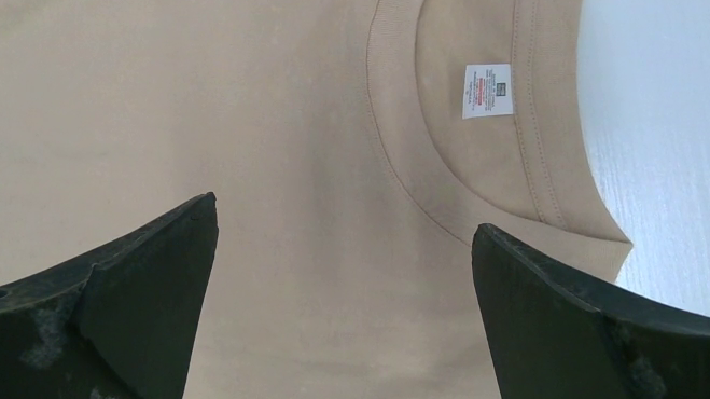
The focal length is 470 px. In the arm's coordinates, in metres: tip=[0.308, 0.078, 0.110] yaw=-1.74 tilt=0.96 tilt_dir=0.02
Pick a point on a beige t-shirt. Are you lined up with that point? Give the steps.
Beige t-shirt: pixel (140, 64)
Going straight down, the gripper lands at: (388, 222)
Gap right in the image ≈ -0.148 m
Gap up in the image ≈ 0.091 m
Image right, in the arm's axes = (cos(yaw), sin(yaw)) = (cos(-1.74), sin(-1.74)) = (-0.168, -0.986)
Image up, in the arm's axes = (-sin(yaw), cos(yaw)) = (0.986, -0.168)
Move = gap right × image right + gap up × image up = -0.148 × (-0.168, -0.986) + 0.091 × (0.986, -0.168) = (0.115, 0.131) m
New position = tip + move = (0.308, 0.078) + (0.115, 0.131) = (0.423, 0.209) m
Distance to move = √(0.115² + 0.131²) = 0.174 m
Lined up (within 0.02 m)? 0.174 ≥ 0.02, so no
